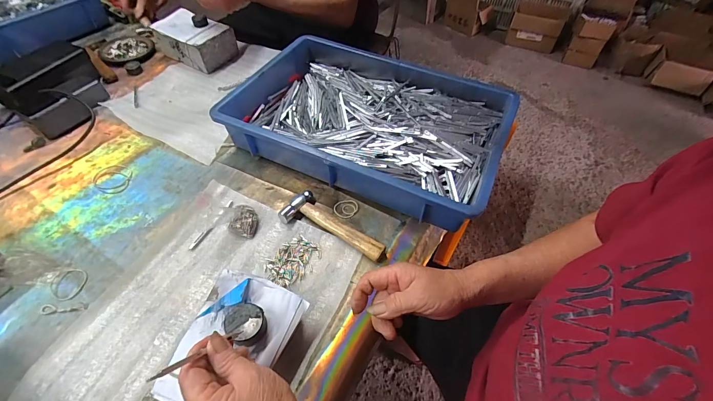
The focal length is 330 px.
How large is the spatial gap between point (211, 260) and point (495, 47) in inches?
65.78

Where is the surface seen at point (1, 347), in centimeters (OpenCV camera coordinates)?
(-39.3, 16.2, 36.1)

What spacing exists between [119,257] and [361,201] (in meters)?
0.34

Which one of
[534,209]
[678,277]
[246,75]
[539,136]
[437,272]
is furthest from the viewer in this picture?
[539,136]

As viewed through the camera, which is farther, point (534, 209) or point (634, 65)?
point (634, 65)

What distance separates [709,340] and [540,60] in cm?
164.8

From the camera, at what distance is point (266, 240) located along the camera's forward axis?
17.89 inches

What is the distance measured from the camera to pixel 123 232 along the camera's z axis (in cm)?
45.3

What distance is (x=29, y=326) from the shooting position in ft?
1.23

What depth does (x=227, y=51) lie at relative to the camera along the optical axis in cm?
69.7

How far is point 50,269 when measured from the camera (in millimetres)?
412

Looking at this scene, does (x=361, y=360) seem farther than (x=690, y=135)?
No

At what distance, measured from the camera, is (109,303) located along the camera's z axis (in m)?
0.38

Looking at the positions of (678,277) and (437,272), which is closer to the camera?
(678,277)

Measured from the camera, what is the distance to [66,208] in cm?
47.2

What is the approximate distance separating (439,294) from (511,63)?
5.039 ft

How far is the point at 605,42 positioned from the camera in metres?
1.38

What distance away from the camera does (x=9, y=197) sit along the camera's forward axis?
478 mm

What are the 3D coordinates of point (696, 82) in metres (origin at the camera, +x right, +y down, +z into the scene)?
(1.325, -0.460, 1.272)

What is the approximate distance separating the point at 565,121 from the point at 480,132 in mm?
1042

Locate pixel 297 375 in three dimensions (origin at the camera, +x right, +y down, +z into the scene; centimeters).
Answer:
(-6.3, 18.8, 35.0)

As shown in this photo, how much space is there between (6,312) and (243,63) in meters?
0.56

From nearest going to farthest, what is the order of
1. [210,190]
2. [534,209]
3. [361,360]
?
[361,360] < [210,190] < [534,209]
